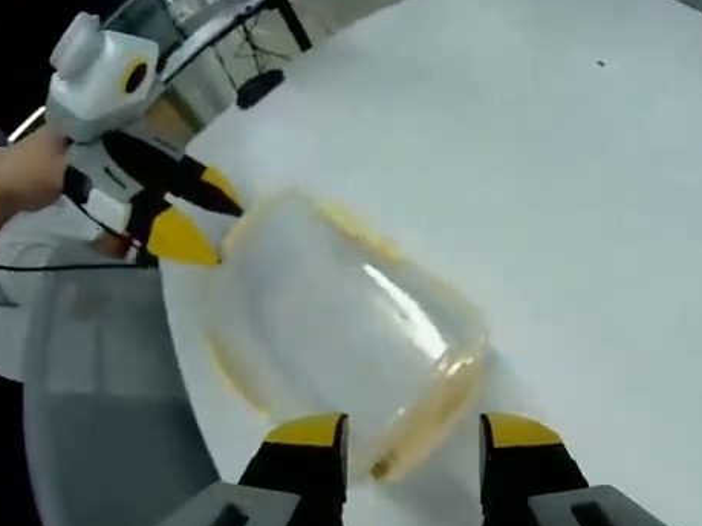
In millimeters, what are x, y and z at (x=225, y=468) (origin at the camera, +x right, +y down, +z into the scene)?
(-118, 175, 226)

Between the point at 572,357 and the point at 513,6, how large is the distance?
590mm

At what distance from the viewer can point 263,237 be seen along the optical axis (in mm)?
318

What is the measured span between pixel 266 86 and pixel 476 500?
2.048 feet

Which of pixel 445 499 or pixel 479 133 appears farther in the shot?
pixel 479 133

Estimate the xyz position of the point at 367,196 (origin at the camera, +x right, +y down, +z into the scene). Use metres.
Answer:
(0.014, -0.060, 0.288)

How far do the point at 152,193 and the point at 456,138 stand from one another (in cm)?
26.0

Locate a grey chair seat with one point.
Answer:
(107, 390)

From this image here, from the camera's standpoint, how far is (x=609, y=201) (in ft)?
0.618

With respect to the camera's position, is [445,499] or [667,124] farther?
[667,124]

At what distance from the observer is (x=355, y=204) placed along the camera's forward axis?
11.42 inches

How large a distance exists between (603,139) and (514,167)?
9.8 cm

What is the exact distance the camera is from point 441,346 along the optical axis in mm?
199

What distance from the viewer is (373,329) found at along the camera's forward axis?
0.736 ft

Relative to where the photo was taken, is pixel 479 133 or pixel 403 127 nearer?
pixel 479 133

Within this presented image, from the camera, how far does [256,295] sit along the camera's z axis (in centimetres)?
28.9

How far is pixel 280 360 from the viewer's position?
24.8 cm

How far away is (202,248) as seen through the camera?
7.42 inches
